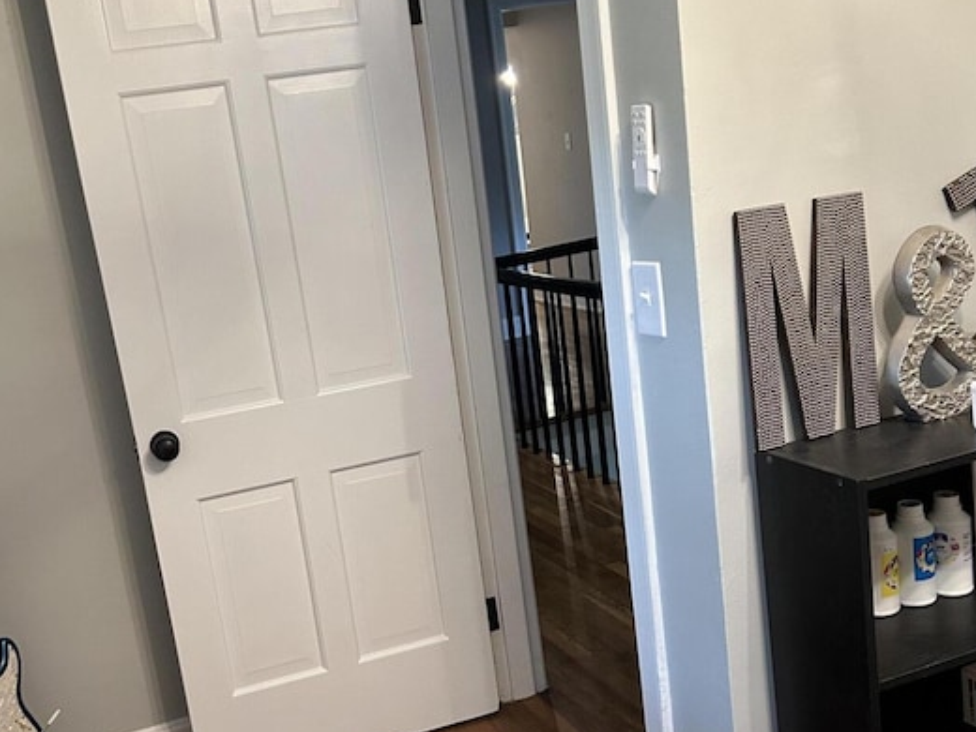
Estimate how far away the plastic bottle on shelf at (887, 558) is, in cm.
195.6
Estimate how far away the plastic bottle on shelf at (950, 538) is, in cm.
201.8
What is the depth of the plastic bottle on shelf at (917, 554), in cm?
198.8
